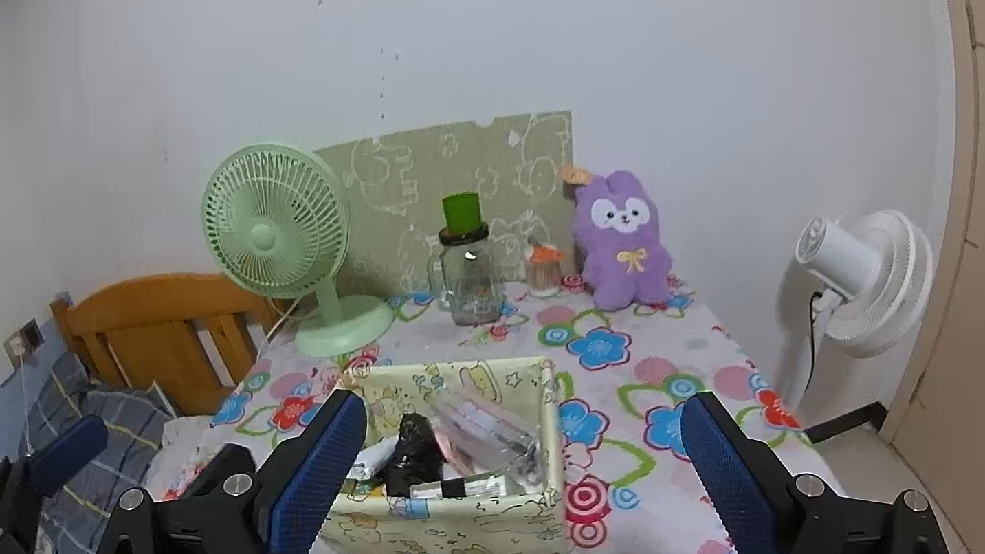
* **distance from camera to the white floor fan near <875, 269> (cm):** 56.1
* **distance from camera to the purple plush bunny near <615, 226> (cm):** 61.2
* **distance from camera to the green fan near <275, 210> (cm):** 44.8
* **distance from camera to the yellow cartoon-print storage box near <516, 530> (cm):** 24.2
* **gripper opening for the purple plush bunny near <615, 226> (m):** 0.119
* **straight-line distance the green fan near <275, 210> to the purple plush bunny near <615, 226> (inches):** 18.4
